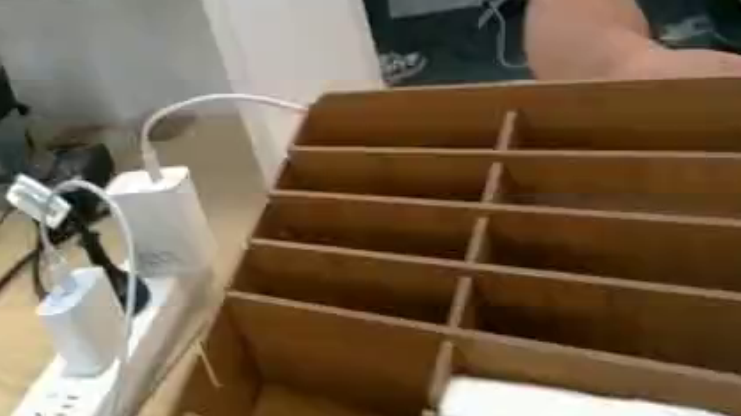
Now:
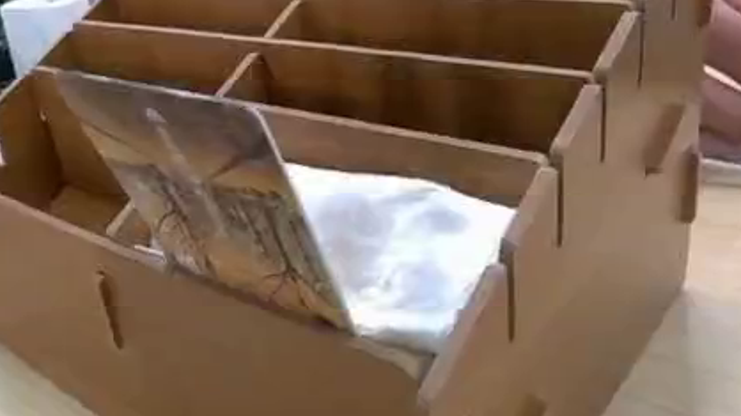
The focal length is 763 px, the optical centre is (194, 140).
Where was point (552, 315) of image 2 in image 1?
out of view
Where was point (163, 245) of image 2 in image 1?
out of view
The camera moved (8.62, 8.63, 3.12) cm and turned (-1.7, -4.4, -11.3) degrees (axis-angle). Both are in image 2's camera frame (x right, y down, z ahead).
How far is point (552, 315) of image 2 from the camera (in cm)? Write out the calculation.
In image 1: out of view, so can't triangulate
Depth by eye ≈ 16.1 cm
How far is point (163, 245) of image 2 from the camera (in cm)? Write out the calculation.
In image 1: out of view, so can't triangulate
Depth by eye ≈ 17.4 cm
